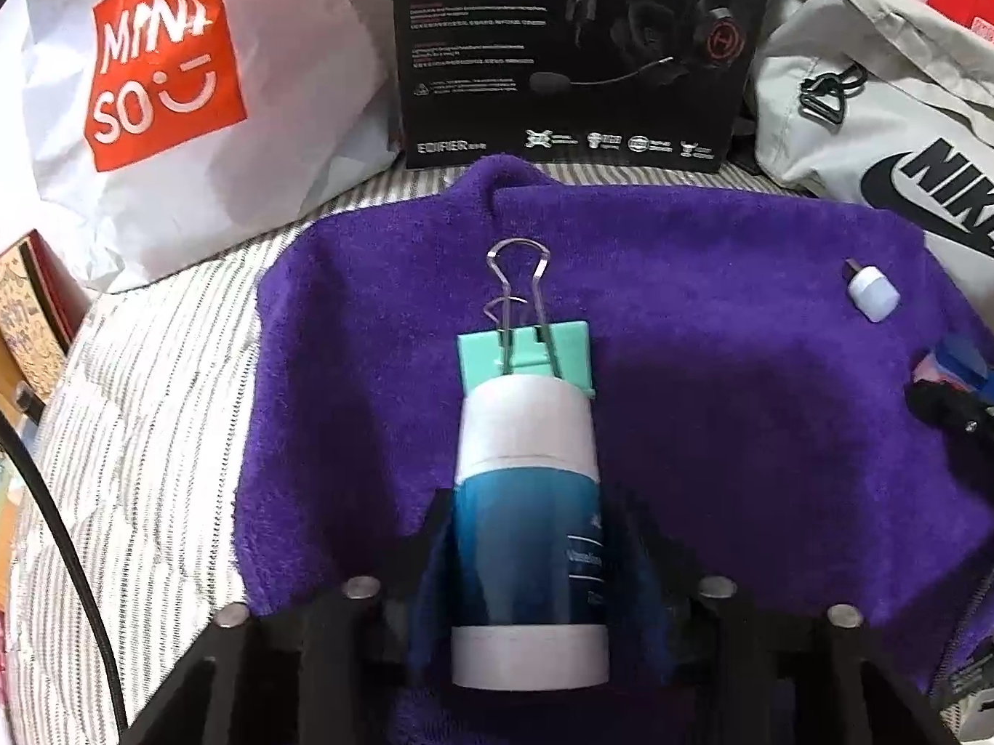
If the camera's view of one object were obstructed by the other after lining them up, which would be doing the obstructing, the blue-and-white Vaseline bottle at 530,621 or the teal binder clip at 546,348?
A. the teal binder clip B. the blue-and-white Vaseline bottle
B
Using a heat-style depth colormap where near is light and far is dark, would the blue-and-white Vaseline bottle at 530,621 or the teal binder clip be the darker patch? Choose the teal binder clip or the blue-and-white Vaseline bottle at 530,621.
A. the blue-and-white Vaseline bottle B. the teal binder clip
B
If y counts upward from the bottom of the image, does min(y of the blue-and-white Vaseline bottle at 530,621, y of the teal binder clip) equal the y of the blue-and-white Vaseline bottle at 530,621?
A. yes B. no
A
